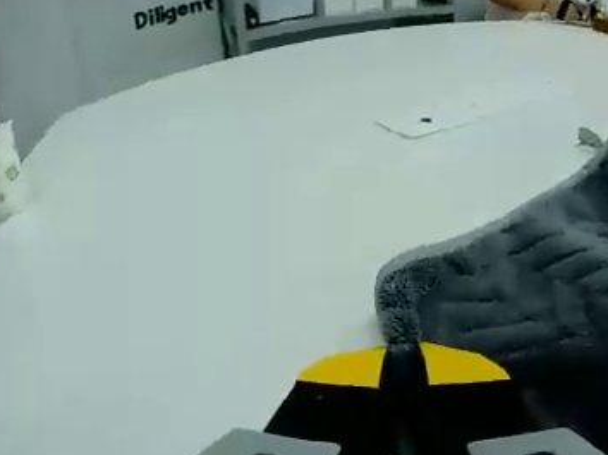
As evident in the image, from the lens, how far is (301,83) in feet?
1.490

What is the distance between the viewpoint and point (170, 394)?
0.129 metres

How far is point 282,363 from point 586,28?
148.6cm

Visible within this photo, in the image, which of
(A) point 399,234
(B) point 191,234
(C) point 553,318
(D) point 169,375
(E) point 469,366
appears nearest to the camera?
(E) point 469,366

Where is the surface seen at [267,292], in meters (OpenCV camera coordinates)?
(-0.018, 0.030, 0.167)

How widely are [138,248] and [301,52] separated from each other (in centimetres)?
57.9

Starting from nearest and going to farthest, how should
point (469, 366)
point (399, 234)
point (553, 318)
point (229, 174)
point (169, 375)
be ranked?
point (469, 366), point (553, 318), point (169, 375), point (399, 234), point (229, 174)

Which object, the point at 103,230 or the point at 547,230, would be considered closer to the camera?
the point at 547,230

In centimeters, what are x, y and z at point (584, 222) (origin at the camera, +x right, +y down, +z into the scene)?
(13.4, 0.1, 13.8)

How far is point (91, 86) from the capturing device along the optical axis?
1933 millimetres

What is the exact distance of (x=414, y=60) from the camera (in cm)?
49.3

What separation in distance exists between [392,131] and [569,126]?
0.537ft

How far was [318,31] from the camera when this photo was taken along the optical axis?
2259 mm

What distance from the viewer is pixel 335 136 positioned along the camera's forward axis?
0.295 metres

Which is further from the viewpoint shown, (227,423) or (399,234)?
(399,234)

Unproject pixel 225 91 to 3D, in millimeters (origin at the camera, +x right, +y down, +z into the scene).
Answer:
(-118, -186, 485)

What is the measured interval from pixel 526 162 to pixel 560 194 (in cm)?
6.7

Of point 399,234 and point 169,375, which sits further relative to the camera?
point 399,234

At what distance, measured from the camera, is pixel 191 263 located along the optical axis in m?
0.193

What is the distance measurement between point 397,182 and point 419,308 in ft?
0.354

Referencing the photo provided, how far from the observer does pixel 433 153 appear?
243 mm

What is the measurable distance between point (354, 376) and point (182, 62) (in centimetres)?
247.8

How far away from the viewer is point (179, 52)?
2103 millimetres
